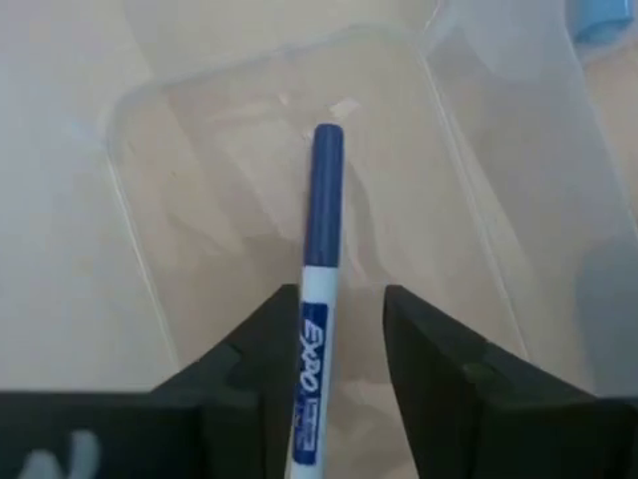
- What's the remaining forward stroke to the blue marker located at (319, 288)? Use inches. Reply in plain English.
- The forward offset of the blue marker located at (319, 288) from the gripper's fingertips along the approach axis is 1.2 in.
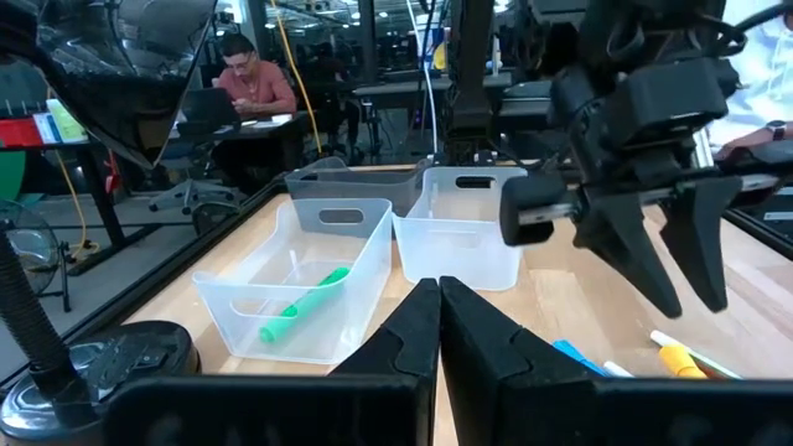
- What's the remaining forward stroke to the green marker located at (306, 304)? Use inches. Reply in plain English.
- The forward offset of the green marker located at (306, 304) from the gripper's fingertips along the approach axis is 6.9 in.
